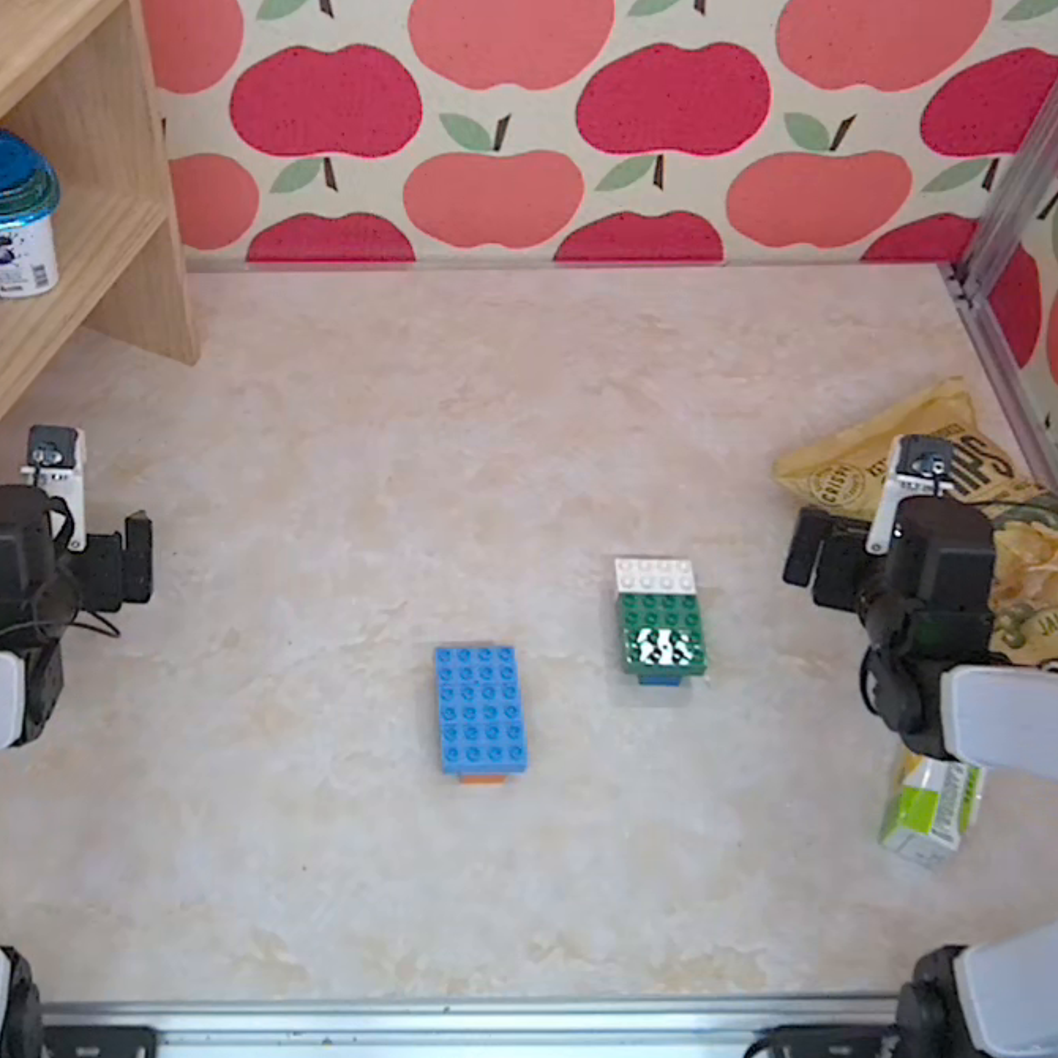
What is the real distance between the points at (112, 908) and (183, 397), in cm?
47.4
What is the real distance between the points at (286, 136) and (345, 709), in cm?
55.8
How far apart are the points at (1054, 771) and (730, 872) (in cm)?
31.8
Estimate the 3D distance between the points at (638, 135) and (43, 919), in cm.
87.3
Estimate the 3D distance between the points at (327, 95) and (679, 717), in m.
0.643
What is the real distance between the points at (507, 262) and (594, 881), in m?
0.651
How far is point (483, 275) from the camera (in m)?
1.239
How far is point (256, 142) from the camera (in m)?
1.158
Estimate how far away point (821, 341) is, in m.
1.176
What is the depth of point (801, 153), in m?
1.173
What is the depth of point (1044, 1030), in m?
0.590
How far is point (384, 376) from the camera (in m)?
1.163
